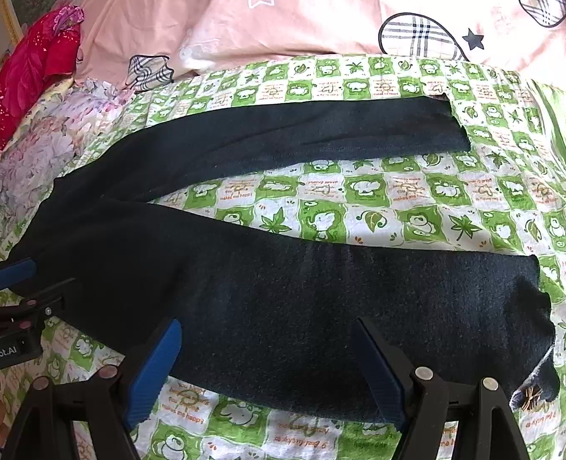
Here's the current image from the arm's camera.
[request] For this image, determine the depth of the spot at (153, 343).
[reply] 8.0 cm
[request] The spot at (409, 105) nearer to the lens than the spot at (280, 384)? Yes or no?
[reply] no
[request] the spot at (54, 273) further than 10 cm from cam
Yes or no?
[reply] yes
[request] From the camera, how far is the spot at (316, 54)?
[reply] 35.8 cm
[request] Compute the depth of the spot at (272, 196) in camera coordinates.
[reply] 22.8 cm
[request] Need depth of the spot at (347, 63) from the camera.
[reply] 32.7 cm
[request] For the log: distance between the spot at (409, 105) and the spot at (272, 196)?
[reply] 20.8 cm
